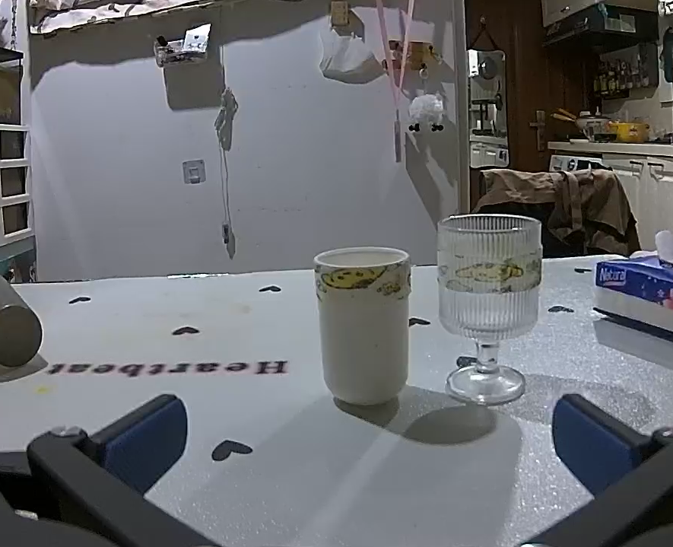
> From the camera, how far is the ribbed goblet? Roughly is fine. Spell it out. Write "NOT_FOUND" for anything that's not in the picture.
thirty-five centimetres
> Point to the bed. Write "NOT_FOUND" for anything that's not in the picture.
NOT_FOUND
